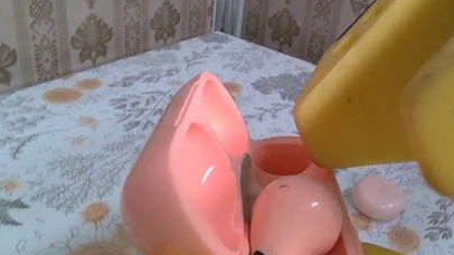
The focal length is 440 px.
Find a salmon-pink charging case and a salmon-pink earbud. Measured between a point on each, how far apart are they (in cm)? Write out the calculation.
Salmon-pink charging case: pixel (181, 199), depth ≈ 5.5 cm
Salmon-pink earbud: pixel (295, 225), depth ≈ 6.6 cm
Offset across the image ≈ 1.6 cm
Depth offset = 6.6 - 5.5 = 1.1 cm
Total distance = √(offset across the image² + depth offset²) = √(1.6² + 1.1²) = 1.9 cm
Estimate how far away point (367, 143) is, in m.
0.095
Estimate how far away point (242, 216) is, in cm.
7.2
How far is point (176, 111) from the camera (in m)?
0.079
